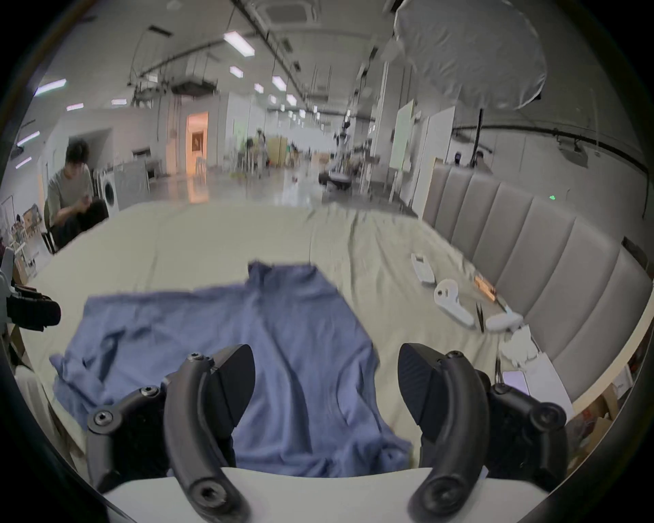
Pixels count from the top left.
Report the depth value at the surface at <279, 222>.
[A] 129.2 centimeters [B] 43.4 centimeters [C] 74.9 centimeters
[C] 74.9 centimeters
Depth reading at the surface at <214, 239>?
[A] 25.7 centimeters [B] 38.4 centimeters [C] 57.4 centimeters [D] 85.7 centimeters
[C] 57.4 centimeters
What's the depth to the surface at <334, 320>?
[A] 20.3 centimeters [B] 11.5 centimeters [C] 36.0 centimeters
[C] 36.0 centimeters
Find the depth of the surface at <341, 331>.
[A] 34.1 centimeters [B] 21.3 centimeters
[A] 34.1 centimeters
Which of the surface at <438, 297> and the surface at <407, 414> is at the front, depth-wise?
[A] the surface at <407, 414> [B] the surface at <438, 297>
[A] the surface at <407, 414>
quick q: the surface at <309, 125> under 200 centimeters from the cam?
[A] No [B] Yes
[A] No
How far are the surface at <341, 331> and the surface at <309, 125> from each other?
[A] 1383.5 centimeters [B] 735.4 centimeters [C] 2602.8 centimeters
[B] 735.4 centimeters
